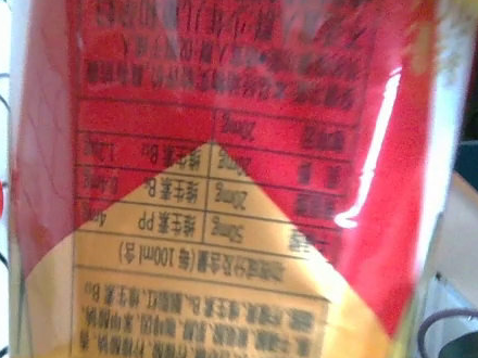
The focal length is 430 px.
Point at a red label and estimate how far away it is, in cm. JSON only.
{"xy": [298, 68], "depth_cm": 5.5}
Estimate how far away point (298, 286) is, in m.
0.063
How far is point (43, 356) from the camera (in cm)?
7.0
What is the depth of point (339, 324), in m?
0.063
